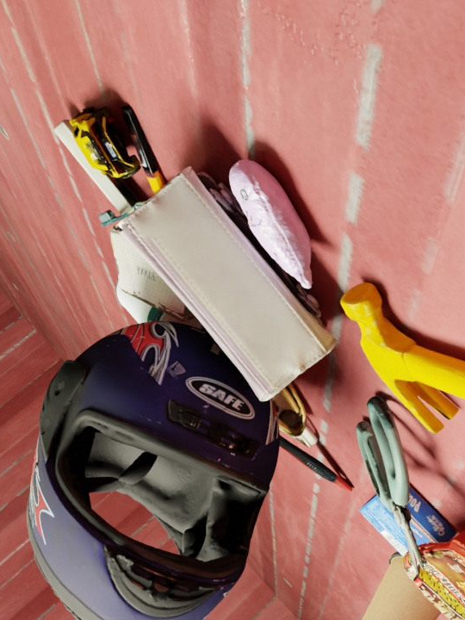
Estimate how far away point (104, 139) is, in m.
0.815
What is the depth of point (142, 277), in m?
0.848
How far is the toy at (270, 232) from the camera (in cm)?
63.4
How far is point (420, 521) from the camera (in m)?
0.899
